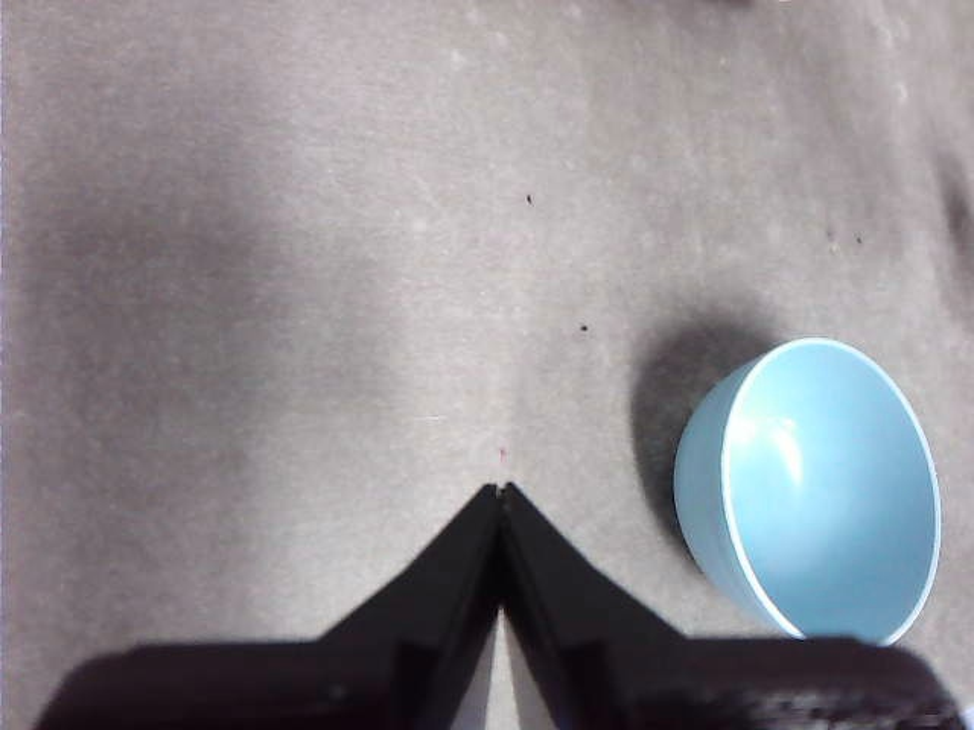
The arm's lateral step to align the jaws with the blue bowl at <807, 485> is 6 in to the right.
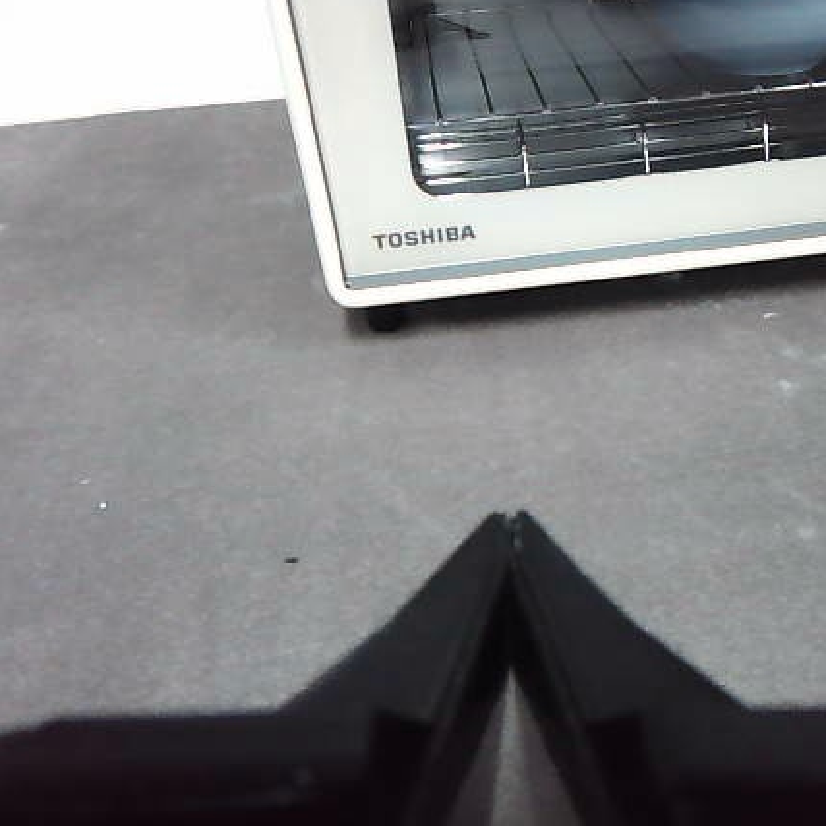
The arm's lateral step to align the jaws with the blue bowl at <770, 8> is 4 in to the right.
